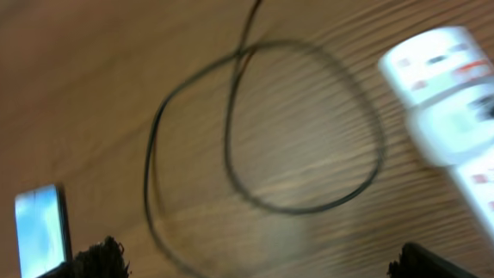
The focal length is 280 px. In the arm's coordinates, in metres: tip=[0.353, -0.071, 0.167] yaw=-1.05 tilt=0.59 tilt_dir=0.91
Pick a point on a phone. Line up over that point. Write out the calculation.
Phone: pixel (40, 210)
Where the gripper would land: (311, 210)
Gap right in the image ~ -0.337 m
Gap up in the image ~ -0.010 m
Image right, in the arm's axes = (cos(yaw), sin(yaw)) = (cos(-1.05), sin(-1.05)) = (0.498, -0.867)
Image up, in the arm's axes = (-sin(yaw), cos(yaw)) = (0.867, 0.498)
Move = gap right * image right + gap up * image up = -0.337 * (0.498, -0.867) + (-0.010) * (0.867, 0.498) = (-0.176, 0.287) m
Goal = tip + move = (0.353, -0.071) + (-0.176, 0.287) = (0.177, 0.216) m
Distance to move = sqrt((-0.176)**2 + 0.287**2) = 0.337 m
Lined up already (within 0.02 m)? 0.337 >= 0.02, so no
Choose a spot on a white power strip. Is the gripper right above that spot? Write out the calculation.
White power strip: pixel (471, 121)
Where the gripper would land: (311, 210)
Gap right in the image ~ 0.112 m
Gap up in the image ~ 0.067 m
Image right, in the arm's axes = (cos(yaw), sin(yaw)) = (cos(-1.05), sin(-1.05)) = (0.498, -0.867)
Image up, in the arm's axes = (-sin(yaw), cos(yaw)) = (0.867, 0.498)
Move = gap right * image right + gap up * image up = 0.112 * (0.498, -0.867) + 0.067 * (0.867, 0.498) = (0.114, -0.064) m
Goal = tip + move = (0.353, -0.071) + (0.114, -0.064) = (0.467, -0.135) m
Distance to move = sqrt(0.114**2 + (-0.064)**2) = 0.131 m
Lined up (within 0.02 m)? 0.131 >= 0.02, so no
